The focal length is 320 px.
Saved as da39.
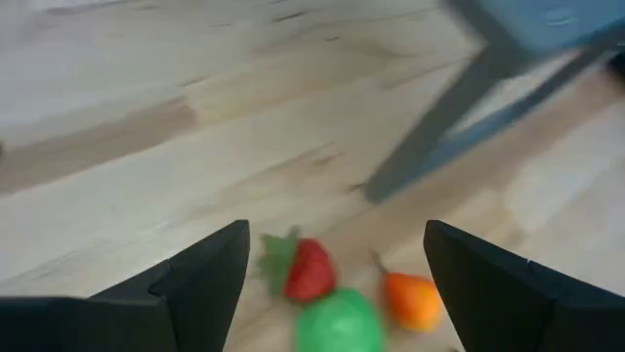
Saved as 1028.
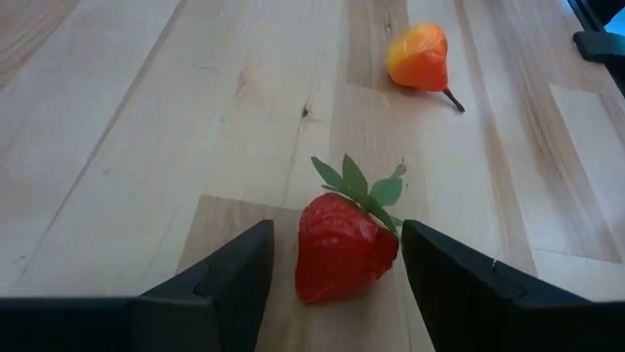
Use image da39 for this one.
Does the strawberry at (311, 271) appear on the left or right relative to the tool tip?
left
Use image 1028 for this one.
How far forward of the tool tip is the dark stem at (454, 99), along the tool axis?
Looks like 7.1 centimetres.
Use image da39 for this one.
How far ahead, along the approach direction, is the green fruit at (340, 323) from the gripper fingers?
Around 2.6 centimetres to go.
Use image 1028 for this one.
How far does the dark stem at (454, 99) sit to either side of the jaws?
6.2 centimetres to the right to line up with the dark stem at (454, 99).
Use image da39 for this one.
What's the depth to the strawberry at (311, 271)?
It's roughly 16.0 centimetres from the lens.
